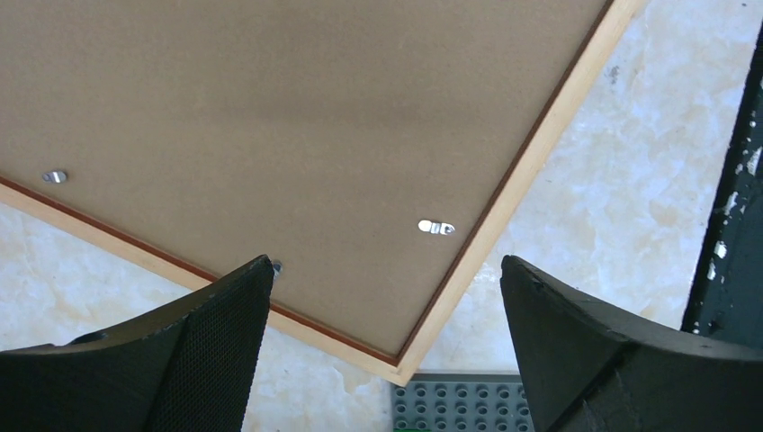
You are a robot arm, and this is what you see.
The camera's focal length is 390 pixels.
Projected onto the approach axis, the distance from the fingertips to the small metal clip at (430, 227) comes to 8 cm.
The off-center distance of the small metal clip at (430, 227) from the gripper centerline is 3 cm to the right.
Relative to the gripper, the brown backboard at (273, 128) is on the left.
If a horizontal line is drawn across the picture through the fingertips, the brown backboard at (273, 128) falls above it.
